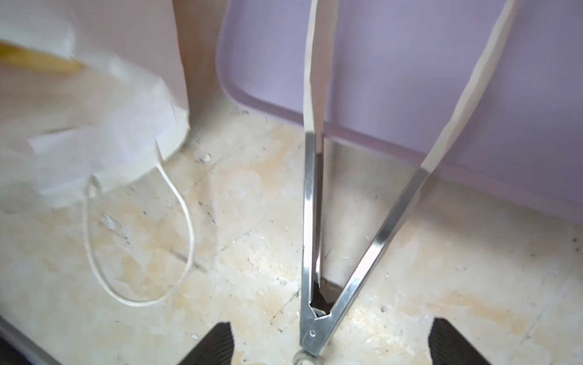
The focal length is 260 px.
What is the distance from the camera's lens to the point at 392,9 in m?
0.162

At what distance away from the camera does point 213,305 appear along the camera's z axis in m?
0.225

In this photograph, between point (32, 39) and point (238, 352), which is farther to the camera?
point (238, 352)

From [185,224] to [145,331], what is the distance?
10.4 cm

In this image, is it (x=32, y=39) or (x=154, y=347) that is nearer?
(x=32, y=39)

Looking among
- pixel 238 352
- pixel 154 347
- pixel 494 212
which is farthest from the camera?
pixel 154 347

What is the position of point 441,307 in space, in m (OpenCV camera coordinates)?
(0.099, 0.077, 0.156)

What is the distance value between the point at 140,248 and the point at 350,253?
190 millimetres

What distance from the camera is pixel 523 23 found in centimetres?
13.4

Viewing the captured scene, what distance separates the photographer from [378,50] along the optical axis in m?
0.166

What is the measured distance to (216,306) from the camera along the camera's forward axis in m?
0.223

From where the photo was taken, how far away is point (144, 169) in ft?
0.739

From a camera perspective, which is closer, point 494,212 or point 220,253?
point 494,212

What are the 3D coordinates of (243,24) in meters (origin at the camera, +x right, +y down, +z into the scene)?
(-0.033, -0.109, 0.203)

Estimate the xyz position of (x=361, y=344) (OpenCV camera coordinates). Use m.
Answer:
(0.051, 0.108, 0.177)

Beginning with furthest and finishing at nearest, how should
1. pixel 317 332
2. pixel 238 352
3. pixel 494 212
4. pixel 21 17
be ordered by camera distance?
pixel 238 352 > pixel 317 332 > pixel 494 212 > pixel 21 17

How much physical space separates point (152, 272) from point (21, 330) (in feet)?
0.630

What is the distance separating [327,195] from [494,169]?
0.348ft

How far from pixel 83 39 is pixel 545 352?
283mm

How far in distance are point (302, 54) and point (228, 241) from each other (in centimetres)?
14.4

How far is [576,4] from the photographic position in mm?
125

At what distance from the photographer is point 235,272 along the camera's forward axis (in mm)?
215

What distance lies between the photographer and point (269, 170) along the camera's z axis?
202mm
